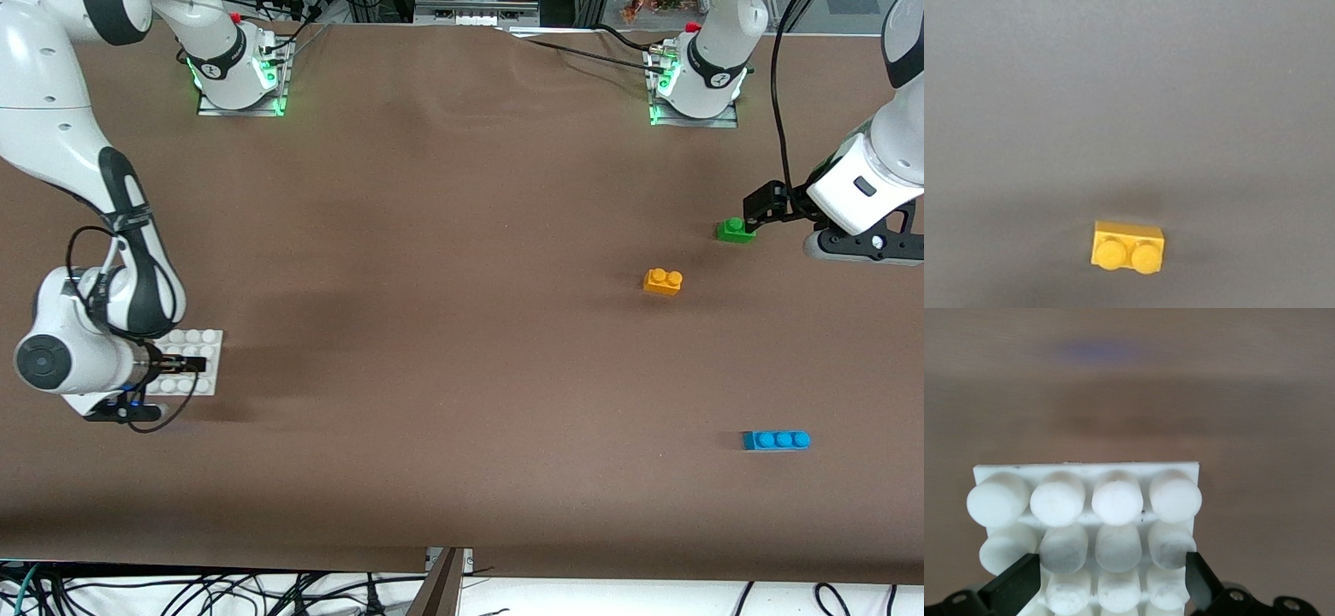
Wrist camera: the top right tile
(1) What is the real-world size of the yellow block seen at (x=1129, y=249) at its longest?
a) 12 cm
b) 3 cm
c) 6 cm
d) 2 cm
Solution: c
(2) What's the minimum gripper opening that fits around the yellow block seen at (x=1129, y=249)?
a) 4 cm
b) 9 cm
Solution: a
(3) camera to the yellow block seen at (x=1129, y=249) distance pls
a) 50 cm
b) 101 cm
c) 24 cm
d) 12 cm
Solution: a
